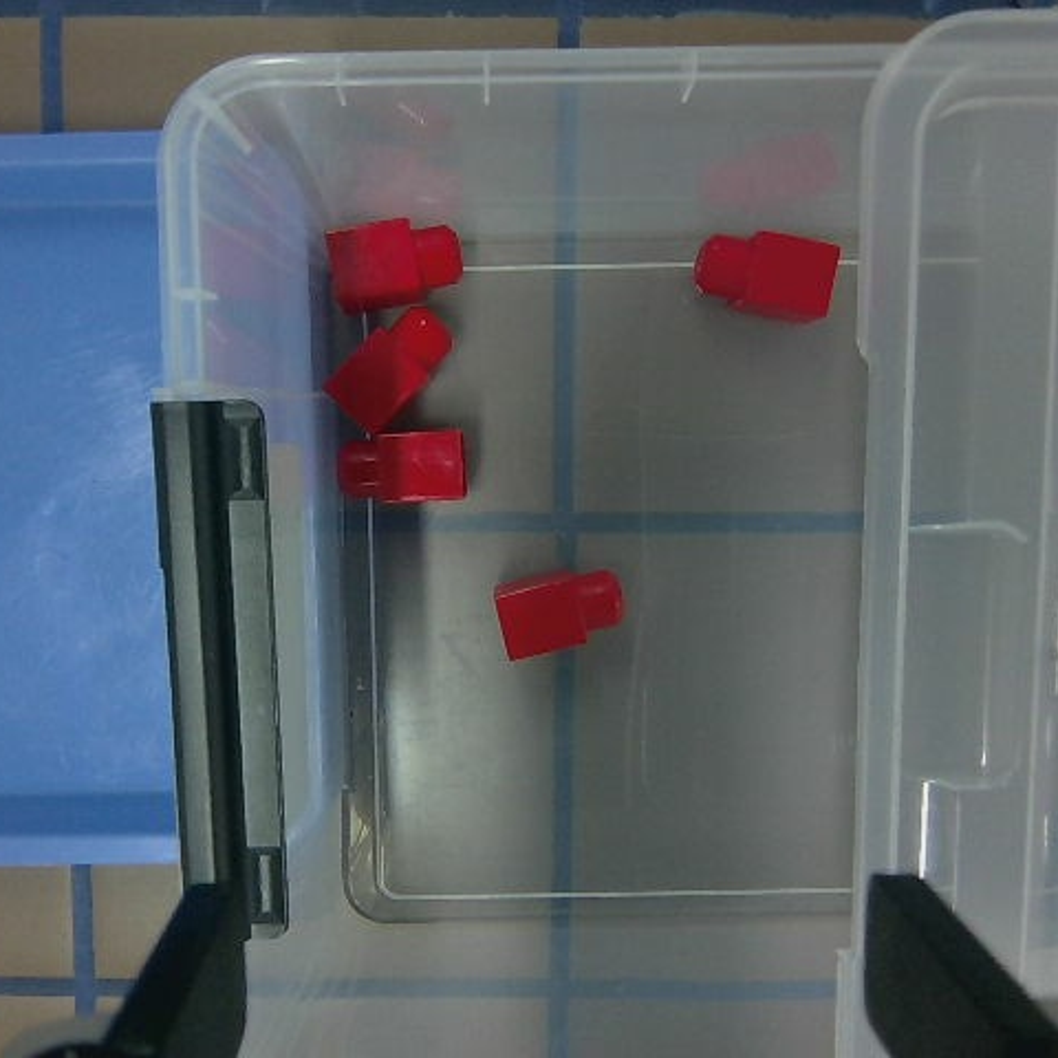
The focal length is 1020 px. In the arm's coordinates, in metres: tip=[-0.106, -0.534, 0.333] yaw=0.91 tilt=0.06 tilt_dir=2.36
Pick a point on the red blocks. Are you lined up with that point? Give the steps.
Red blocks: at (556, 611)
Where the gripper would land: (498, 624)
Error right in the picture ≈ 0.026 m
Error up in the picture ≈ 0.005 m
Picture right, in the arm's axes = (cos(yaw), sin(yaw)) = (cos(0.91), sin(0.91)) = (0.614, 0.790)
Picture up, in the arm's axes = (-sin(yaw), cos(yaw)) = (-0.790, 0.614)
Move = error right * picture right + error up * picture up = 0.026 * (0.614, 0.790) + 0.005 * (-0.790, 0.614) = (0.012, 0.024) m
Target = tip + move = (-0.106, -0.534) + (0.012, 0.024) = (-0.094, -0.510) m
Distance to move = sqrt(0.012^2 + 0.024^2) = 0.027 m
Lined up (within 0.02 m)? 0.027 >= 0.02, so no
